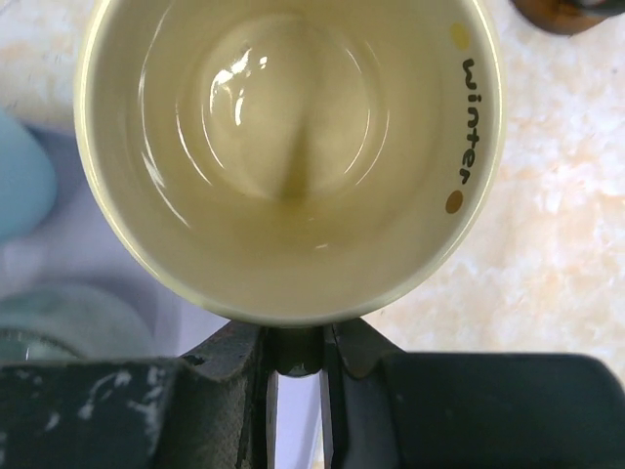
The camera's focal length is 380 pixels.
**What's the distance from my viewpoint to the surface at (x=300, y=44)? Give it in centimeters.**
12.6 cm

**I'm checking: the surface at (x=565, y=306) further than 80 cm from the camera? (yes/no)**
no

**Is the surface at (x=583, y=173) less than 70 cm out from the lens? (yes/no)**
yes

